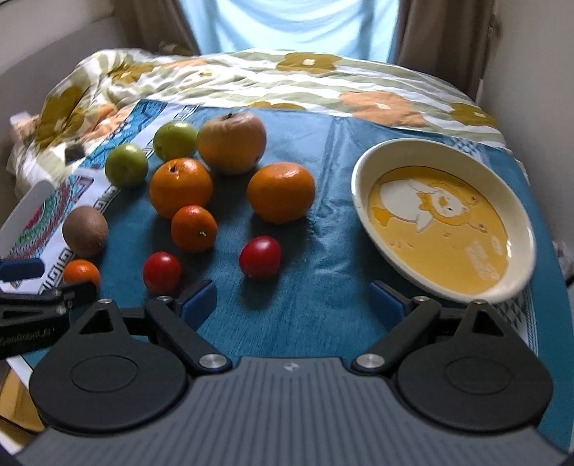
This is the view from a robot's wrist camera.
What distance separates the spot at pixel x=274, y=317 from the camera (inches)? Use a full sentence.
From where the picture was taken, the spot at pixel x=274, y=317 is about 7 in away.

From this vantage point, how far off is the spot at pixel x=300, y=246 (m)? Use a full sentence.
Relative to the camera, the spot at pixel x=300, y=246 sits at a depth of 0.22 m.

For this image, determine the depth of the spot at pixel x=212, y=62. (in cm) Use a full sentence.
The camera is separated from the spot at pixel x=212, y=62 by 106 cm.

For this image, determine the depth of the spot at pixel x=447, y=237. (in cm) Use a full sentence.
In this image, the depth of the spot at pixel x=447, y=237 is roughly 22 cm.

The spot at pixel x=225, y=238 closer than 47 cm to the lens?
Yep

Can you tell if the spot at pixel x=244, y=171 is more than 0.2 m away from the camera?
Yep

